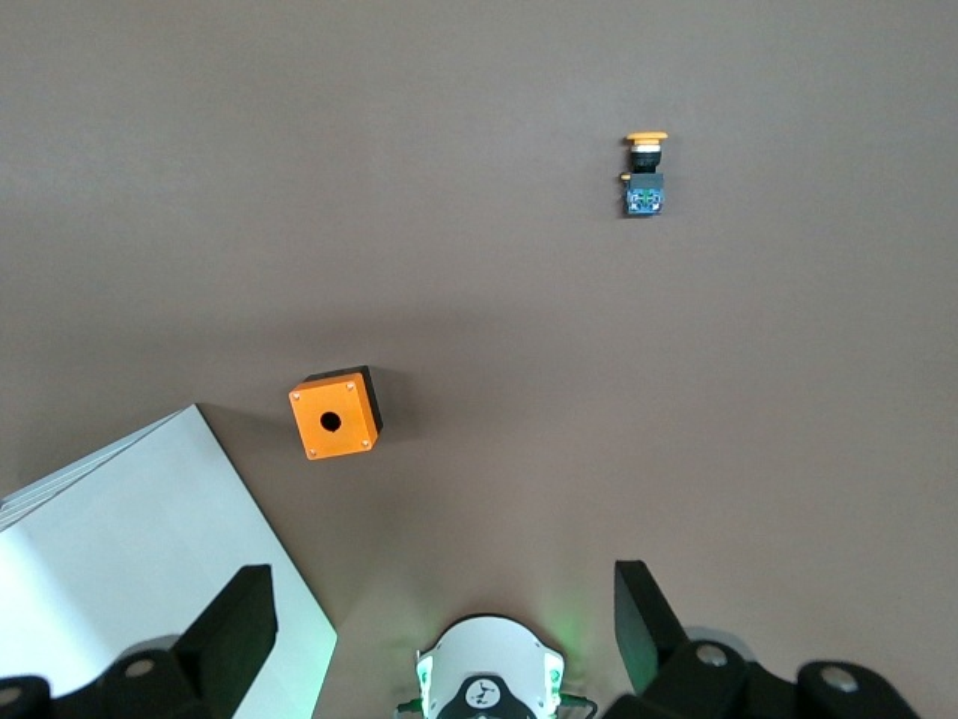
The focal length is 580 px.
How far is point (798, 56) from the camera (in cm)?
54.7
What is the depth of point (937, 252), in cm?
58.9
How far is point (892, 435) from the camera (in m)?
0.644
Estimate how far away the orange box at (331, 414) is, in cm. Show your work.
Real span ≈ 8.3 cm
Edge pixels: (297, 421), (376, 405)
Apparent span = √((376 − 297)² + (421 − 405)²) = 81 px
Distance = focal length × real span ÷ apparent span = 580 × 8.3 ÷ 81 = 59.4 cm
